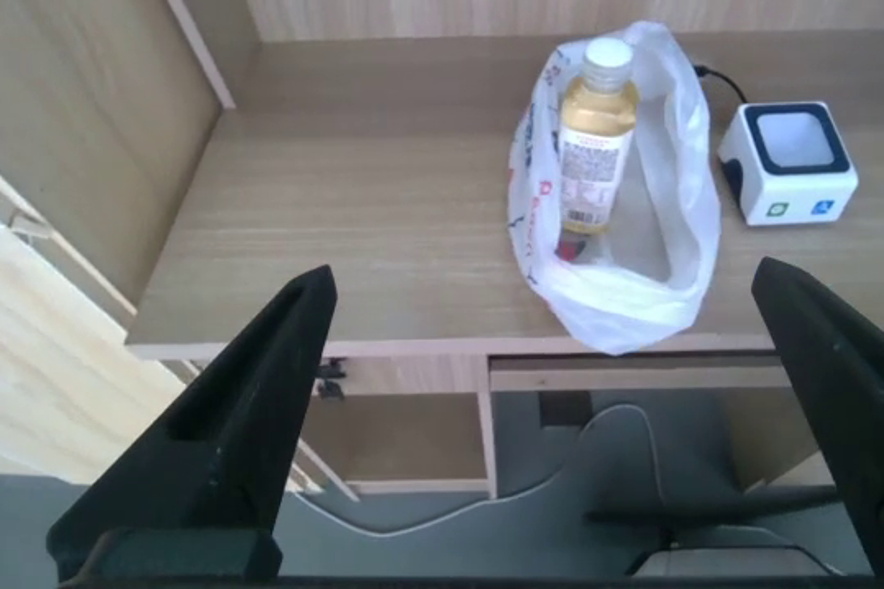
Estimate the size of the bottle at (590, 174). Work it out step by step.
Real size ≈ 19.4 cm
Endpoints: (581, 250), (608, 38)
Size in pixels = √((608 - 581)² + (250 - 38)²) = 214 px
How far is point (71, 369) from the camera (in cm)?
61.8
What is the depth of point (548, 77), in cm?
54.0
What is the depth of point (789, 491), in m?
1.096
